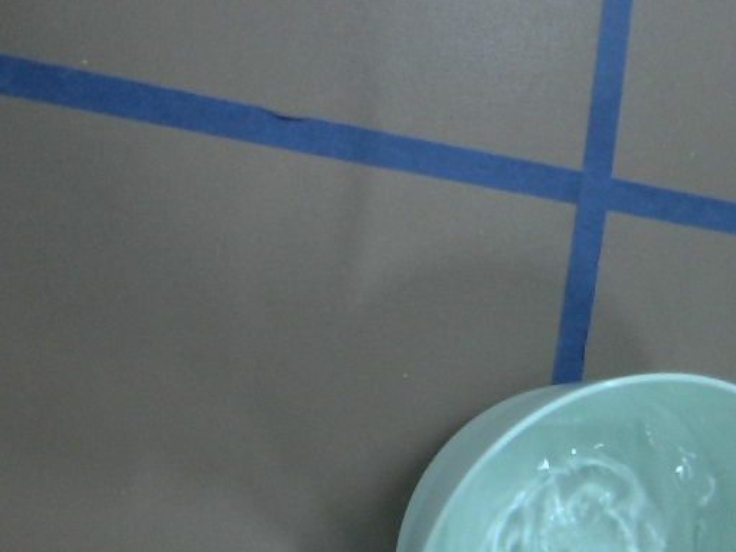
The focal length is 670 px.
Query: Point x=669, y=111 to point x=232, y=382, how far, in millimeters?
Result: Somewhere around 153 mm.
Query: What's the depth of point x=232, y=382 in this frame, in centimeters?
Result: 18.0 cm.
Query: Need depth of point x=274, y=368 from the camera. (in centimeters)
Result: Somewhere near 18.2 cm.
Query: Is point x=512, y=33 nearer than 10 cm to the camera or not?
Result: Nope.
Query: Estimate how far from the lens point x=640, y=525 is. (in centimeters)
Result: Roughly 20.1 cm.
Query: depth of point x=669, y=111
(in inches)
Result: Roughly 8.1 in from the viewpoint.
